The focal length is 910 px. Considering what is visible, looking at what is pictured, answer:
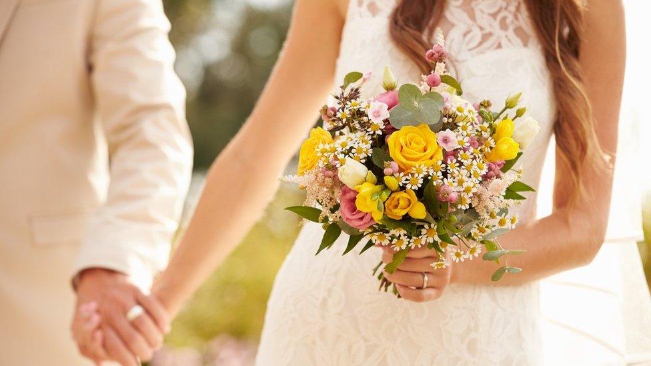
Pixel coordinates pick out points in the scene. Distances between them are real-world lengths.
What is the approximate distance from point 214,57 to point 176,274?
1437 cm

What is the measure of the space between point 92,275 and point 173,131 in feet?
2.28

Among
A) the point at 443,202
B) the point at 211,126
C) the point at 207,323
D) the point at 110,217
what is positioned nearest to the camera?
the point at 443,202

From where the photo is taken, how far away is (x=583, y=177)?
277cm

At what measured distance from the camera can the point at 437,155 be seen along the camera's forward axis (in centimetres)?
215

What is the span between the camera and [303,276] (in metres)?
2.94

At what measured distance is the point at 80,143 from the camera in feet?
12.2

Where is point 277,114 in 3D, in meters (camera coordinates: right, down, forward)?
(-0.18, -0.25, 3.28)

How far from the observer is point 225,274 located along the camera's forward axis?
8.34 meters

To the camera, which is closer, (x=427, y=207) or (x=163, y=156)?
(x=427, y=207)

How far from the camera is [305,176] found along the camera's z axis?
7.50 feet

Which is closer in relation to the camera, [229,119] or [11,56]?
[11,56]

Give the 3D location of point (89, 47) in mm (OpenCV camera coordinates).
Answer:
(-974, -562, 3740)

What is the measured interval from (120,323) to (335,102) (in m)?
1.36

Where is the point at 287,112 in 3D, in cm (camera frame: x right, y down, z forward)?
(-14, -26, 328)

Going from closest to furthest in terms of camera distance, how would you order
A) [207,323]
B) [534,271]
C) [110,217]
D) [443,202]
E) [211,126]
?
1. [443,202]
2. [534,271]
3. [110,217]
4. [207,323]
5. [211,126]

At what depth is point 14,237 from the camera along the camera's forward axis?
355cm

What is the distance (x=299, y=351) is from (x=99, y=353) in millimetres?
861

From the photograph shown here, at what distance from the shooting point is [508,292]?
2.74 metres

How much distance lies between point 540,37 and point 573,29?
0.10m

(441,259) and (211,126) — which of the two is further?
(211,126)

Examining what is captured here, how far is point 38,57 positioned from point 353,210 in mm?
1936

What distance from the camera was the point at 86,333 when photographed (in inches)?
129
